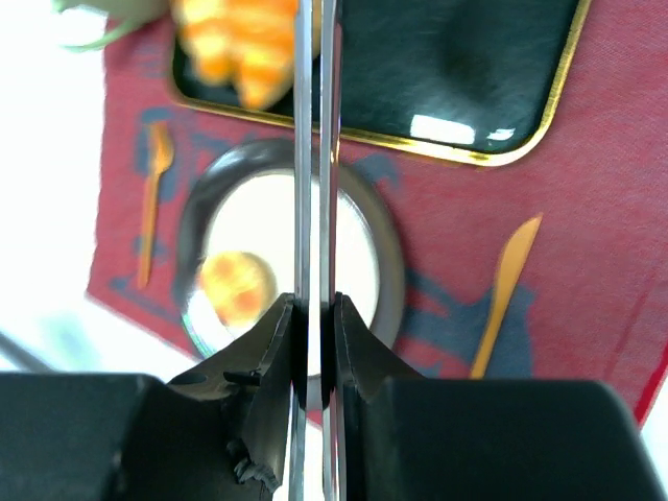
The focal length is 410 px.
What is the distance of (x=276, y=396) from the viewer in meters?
0.09

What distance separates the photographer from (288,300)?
13.6cm

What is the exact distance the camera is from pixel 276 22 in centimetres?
27.7

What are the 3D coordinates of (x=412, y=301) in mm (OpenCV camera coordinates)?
(59, 33, 309)

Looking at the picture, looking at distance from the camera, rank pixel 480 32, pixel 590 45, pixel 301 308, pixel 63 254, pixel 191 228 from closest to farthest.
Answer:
pixel 301 308
pixel 590 45
pixel 480 32
pixel 191 228
pixel 63 254

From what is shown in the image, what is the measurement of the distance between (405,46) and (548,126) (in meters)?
0.11

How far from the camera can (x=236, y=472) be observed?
6.3 centimetres

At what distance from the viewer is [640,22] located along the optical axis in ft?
0.73

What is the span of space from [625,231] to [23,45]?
25.90 inches

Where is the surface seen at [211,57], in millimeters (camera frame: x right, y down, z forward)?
(-98, -159, 323)

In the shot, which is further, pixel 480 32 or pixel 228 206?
pixel 228 206

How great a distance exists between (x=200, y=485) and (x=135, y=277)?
45.3 cm

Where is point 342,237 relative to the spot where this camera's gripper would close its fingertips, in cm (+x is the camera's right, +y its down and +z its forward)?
(1.3, -3.1, 16.7)

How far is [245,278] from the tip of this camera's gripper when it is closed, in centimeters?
19.9

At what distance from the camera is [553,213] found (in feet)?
0.84

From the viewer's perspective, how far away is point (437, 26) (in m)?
0.27

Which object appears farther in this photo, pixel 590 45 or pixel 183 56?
pixel 183 56

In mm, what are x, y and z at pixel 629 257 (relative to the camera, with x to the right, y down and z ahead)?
(177, 0, 242)

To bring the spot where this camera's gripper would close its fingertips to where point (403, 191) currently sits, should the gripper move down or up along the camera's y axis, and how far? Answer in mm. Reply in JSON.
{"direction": "up", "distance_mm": 64}

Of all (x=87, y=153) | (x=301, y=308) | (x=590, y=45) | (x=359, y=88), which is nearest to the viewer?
(x=301, y=308)

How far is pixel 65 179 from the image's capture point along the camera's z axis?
49.8 cm

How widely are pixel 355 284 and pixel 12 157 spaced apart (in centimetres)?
53.3

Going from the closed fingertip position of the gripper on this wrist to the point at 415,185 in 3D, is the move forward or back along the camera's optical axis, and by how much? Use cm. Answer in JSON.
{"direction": "forward", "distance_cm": 14.4}

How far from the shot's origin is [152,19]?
38.4 cm

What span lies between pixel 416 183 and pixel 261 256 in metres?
0.15

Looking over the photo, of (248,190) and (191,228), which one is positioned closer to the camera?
(248,190)

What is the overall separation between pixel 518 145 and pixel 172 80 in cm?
30.5
